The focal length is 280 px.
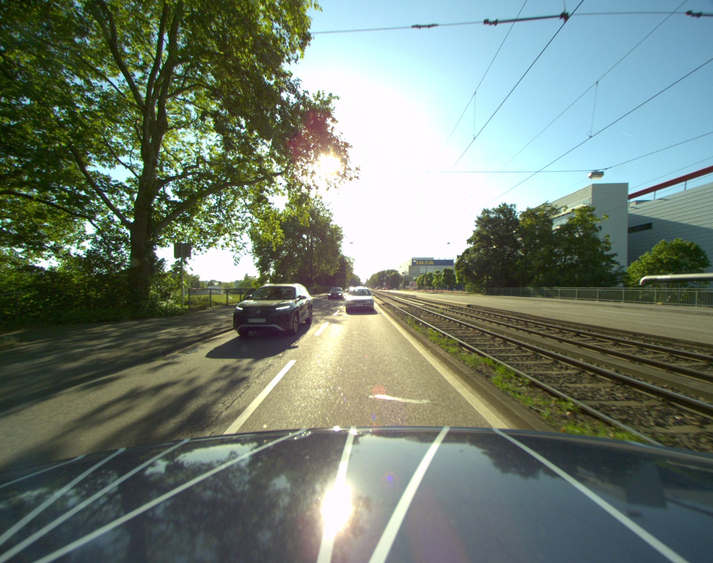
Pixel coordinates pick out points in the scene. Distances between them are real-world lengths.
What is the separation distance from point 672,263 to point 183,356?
2194 inches

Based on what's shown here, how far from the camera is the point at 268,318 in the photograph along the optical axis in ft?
25.8

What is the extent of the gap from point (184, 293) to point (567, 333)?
19.4 metres

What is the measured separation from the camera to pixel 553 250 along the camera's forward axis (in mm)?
38085

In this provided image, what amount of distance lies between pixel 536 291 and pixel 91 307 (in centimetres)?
4230

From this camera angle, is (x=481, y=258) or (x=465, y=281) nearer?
(x=481, y=258)

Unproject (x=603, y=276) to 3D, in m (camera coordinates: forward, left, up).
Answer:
(32.14, -28.44, 0.60)

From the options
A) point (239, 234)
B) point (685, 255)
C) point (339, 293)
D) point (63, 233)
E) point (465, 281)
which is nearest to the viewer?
point (63, 233)

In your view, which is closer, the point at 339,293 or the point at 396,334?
the point at 396,334

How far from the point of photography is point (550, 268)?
38858mm

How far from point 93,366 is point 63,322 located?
21.0 feet

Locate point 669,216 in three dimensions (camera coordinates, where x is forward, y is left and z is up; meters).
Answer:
(62.23, -69.18, 14.30)

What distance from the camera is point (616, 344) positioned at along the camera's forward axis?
27.6 ft

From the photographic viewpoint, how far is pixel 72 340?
759cm

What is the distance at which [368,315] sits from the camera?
53.9 ft

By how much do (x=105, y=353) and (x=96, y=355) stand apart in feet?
0.53

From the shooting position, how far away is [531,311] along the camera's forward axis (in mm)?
18841

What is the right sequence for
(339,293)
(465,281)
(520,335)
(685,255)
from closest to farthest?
(520,335) < (339,293) < (685,255) < (465,281)

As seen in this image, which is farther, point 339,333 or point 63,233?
point 63,233

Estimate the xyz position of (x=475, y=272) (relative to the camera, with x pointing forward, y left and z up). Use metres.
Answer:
(47.64, -20.46, 1.53)

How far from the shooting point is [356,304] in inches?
625

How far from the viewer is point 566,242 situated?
35.6 m

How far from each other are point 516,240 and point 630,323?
38.6 meters
